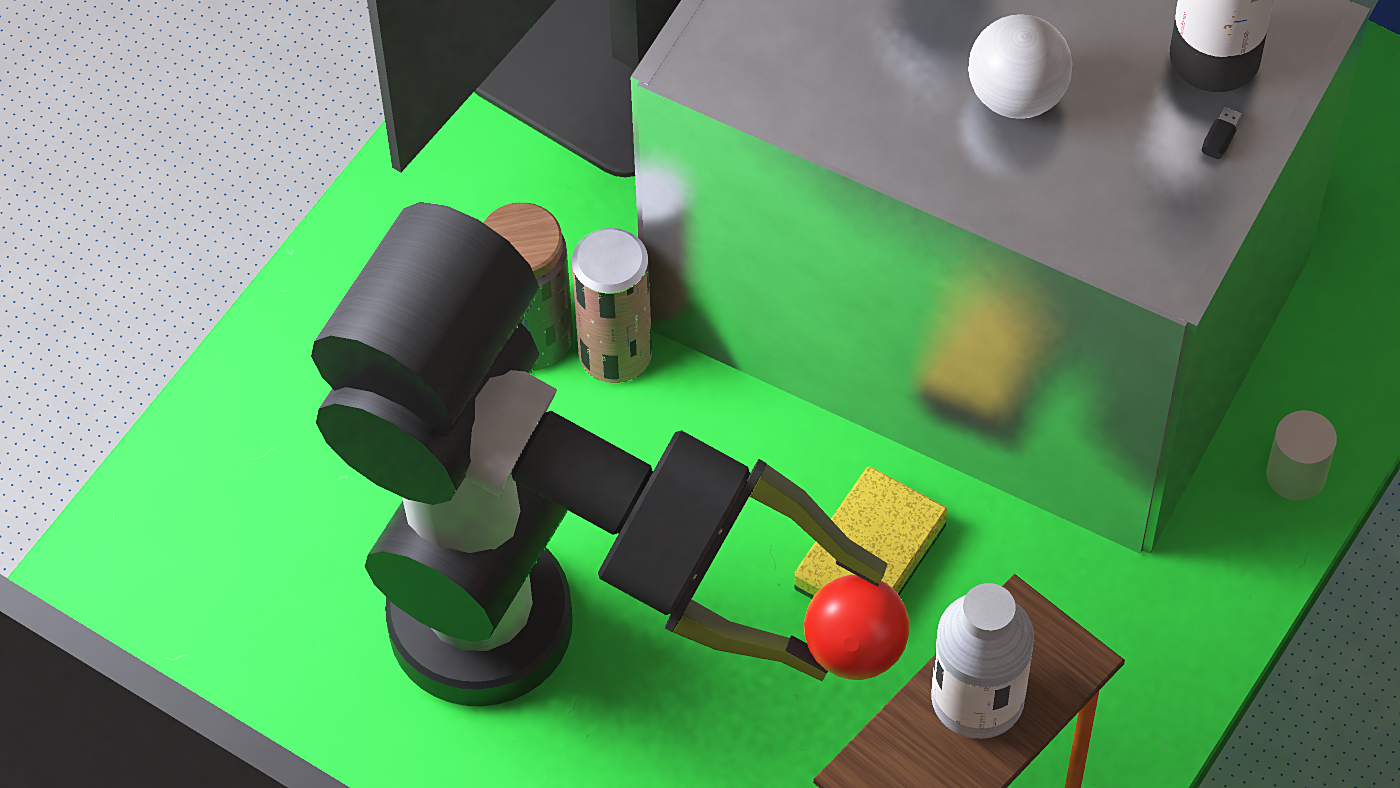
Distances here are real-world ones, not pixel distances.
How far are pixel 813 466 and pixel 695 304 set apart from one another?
0.468 ft

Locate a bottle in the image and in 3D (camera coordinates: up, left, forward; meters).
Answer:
(982, 662), at (-0.154, -0.162, 2.156)

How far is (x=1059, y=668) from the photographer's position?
2.255 m

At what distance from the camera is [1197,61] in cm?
242.7

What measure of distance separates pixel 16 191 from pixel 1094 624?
1363 millimetres

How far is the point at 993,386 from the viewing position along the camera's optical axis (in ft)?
8.344

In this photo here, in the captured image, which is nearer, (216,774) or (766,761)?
(216,774)

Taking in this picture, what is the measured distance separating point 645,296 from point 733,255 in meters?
0.082

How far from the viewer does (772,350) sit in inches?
104.68

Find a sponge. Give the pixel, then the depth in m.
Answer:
[880,530], 2.615 m

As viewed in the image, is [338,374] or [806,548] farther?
[806,548]

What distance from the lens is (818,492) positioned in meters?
2.658

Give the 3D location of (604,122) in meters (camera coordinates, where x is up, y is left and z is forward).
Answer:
(0.203, 0.071, 2.805)

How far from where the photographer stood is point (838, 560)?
2.284m

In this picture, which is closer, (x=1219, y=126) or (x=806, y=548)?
(x=1219, y=126)

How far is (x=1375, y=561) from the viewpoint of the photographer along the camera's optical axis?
131.35 inches

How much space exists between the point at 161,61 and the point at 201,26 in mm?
54

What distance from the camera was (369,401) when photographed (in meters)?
2.245

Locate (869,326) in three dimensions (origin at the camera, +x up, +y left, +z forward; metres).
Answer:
(0.046, -0.116, 2.562)
